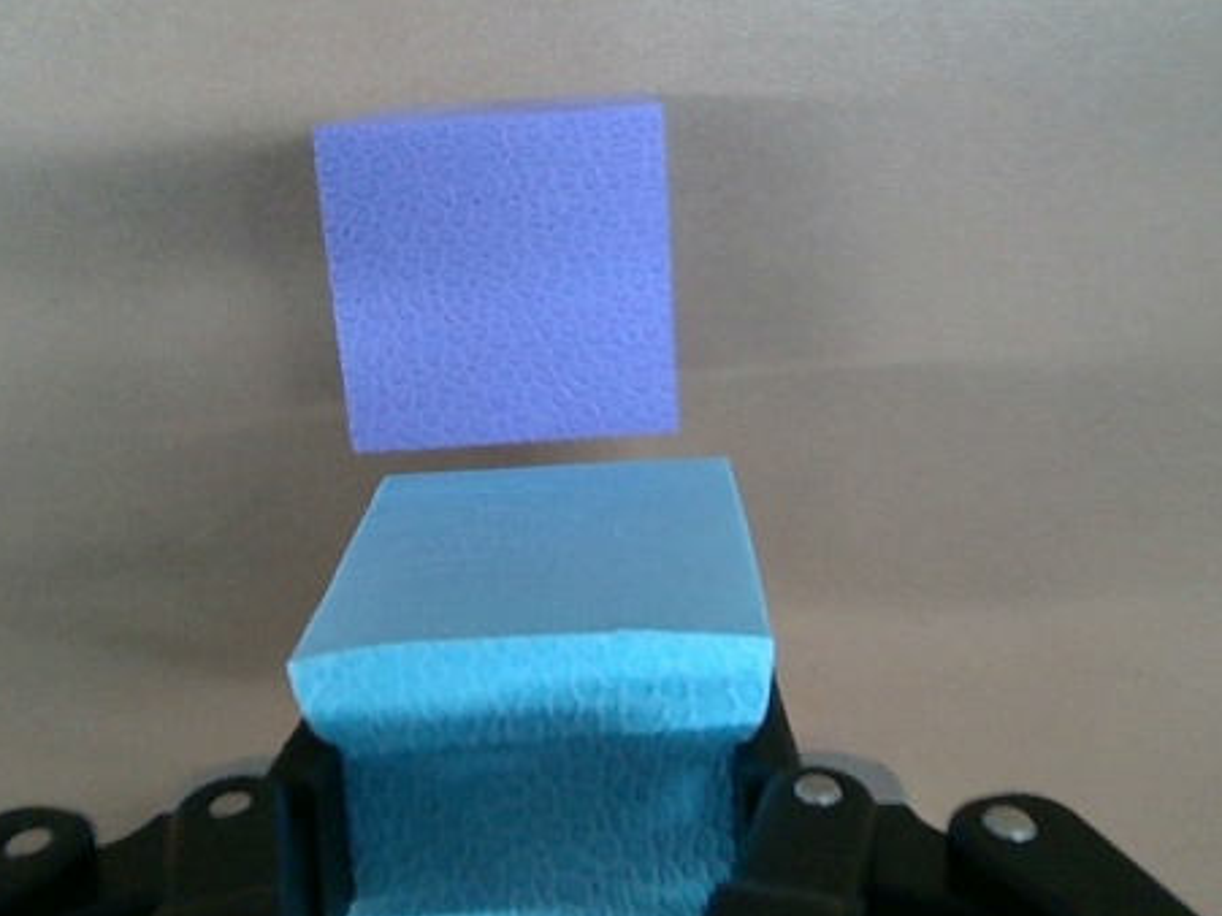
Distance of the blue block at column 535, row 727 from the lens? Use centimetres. 12.9 centimetres
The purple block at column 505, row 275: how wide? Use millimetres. 58 millimetres
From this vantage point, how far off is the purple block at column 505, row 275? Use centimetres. 18.0 centimetres
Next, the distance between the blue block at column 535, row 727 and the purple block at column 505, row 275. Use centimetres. 7.8 centimetres
